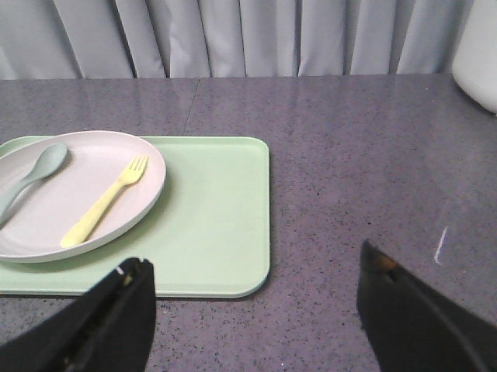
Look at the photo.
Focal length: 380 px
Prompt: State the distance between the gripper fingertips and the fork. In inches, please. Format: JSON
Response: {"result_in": 15.9}

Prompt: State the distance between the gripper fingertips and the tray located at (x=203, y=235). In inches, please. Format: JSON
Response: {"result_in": 11.7}

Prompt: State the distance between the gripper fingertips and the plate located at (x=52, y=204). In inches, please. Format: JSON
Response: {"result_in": 16.0}

